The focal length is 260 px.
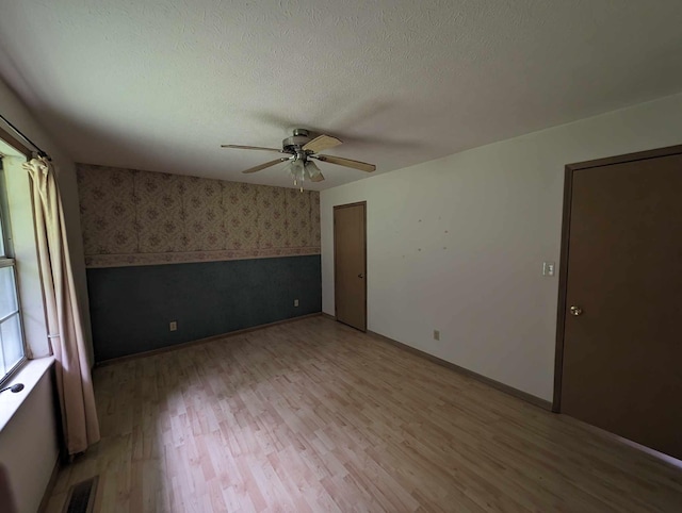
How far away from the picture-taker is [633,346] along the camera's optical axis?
73.5 inches

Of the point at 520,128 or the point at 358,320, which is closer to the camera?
the point at 520,128

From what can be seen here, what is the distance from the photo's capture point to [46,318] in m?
1.77

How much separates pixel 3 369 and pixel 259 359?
6.97 ft

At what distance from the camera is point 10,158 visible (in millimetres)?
1603

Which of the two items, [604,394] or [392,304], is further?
[392,304]

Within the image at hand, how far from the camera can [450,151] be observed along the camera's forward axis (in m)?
2.75

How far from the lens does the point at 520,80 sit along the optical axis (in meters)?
1.46

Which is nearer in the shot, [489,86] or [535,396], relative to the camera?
[489,86]

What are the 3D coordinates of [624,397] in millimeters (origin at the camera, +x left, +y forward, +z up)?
(-2087, 1913, -1038)

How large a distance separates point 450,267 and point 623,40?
2.08 meters

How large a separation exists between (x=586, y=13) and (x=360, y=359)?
3264 millimetres

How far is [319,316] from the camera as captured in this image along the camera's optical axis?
16.5 feet

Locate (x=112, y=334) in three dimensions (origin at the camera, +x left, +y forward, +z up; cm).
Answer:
(282, 321, -97)

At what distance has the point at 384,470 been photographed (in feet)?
5.59

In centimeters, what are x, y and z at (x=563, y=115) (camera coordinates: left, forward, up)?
(-164, 192, 104)

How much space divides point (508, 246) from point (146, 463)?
3.35 metres

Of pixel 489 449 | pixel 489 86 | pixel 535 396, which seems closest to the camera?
pixel 489 86

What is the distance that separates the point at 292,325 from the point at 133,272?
2394 millimetres

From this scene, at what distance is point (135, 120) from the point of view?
1.92 metres

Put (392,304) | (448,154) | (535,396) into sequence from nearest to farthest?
(535,396) → (448,154) → (392,304)

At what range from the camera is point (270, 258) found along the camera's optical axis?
4.45 m

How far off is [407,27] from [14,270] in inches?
106
